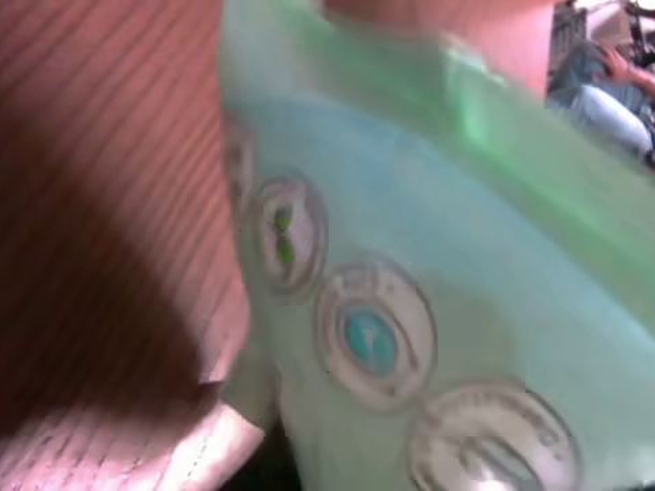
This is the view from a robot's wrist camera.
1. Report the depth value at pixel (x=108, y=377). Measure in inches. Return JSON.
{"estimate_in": 4.6}
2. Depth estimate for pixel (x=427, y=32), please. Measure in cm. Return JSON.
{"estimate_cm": 29.0}
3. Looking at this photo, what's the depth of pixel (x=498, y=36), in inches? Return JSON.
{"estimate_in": 16.2}
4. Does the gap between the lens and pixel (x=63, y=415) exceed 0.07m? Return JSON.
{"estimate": true}
